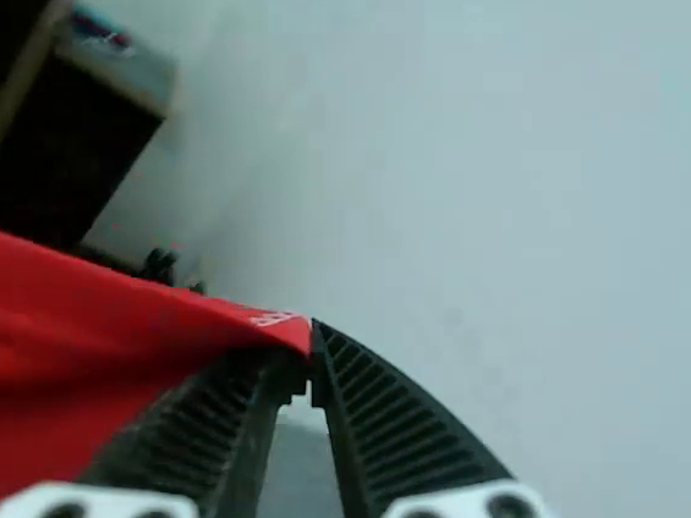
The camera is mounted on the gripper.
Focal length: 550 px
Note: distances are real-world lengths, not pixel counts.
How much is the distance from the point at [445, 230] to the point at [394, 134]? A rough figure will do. 22 cm.
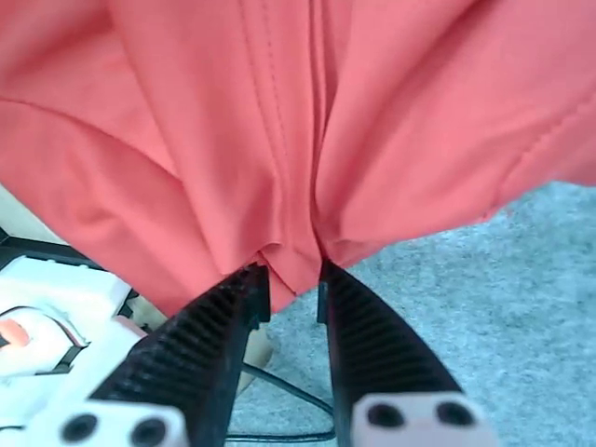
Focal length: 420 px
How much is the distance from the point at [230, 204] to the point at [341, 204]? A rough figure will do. 3 cm.
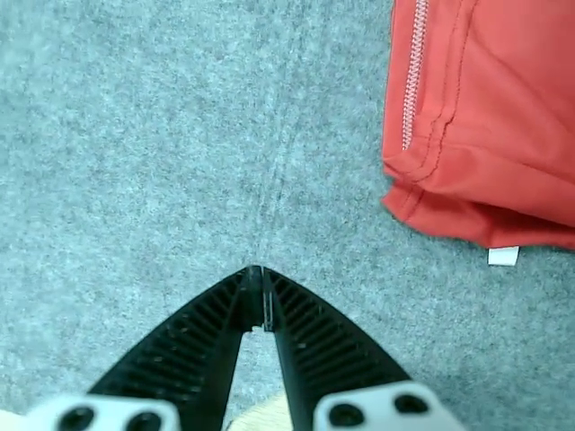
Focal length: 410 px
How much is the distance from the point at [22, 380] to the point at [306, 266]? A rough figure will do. 21 cm.
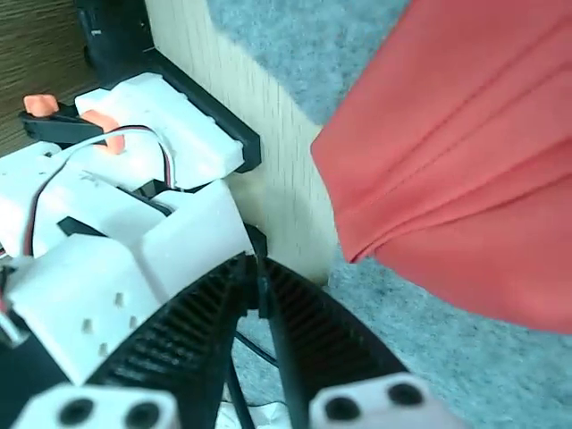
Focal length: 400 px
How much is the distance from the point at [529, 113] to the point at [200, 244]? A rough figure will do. 10 cm.
